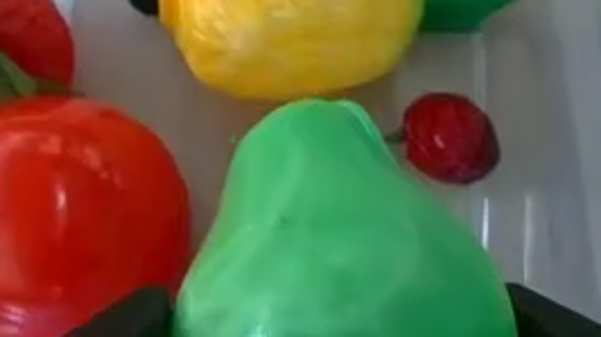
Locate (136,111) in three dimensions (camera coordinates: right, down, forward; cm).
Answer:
(-4.2, -1.4, 18.6)

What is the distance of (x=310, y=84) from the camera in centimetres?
15.3

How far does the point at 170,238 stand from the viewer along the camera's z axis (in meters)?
0.15

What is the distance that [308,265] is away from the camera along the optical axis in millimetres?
89

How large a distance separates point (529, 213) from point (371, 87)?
4.9cm

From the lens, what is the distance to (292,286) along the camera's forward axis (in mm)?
87

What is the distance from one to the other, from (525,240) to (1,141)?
0.12m

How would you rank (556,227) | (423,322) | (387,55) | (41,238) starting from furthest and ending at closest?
(556,227)
(387,55)
(41,238)
(423,322)

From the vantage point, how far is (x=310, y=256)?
0.09 m

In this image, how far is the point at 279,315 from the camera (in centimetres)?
8.6

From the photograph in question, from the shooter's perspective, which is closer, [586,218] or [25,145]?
[25,145]

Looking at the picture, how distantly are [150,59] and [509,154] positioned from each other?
94 millimetres

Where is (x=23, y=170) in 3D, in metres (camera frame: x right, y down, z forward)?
(-0.052, 0.000, 0.134)

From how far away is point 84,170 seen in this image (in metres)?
0.14

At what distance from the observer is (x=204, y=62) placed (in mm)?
149

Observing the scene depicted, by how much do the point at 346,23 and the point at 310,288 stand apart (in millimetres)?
71

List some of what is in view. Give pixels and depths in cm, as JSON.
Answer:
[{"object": "small red berry", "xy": [453, 139], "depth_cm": 16.7}, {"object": "green toy pear", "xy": [340, 313], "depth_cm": 8.5}, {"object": "red tomato", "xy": [53, 222], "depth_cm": 13.4}, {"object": "strawberry", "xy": [12, 26], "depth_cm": 16.0}]

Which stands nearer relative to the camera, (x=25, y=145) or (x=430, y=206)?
(x=430, y=206)
